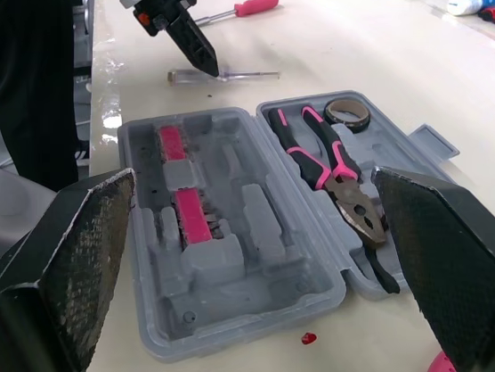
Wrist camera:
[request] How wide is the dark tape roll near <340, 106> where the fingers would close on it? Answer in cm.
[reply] 4.4 centimetres
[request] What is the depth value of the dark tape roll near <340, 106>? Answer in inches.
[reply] 13.5 inches
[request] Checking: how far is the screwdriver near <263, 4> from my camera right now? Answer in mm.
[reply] 553 millimetres
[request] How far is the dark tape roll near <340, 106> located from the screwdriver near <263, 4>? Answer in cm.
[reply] 29.1 centimetres
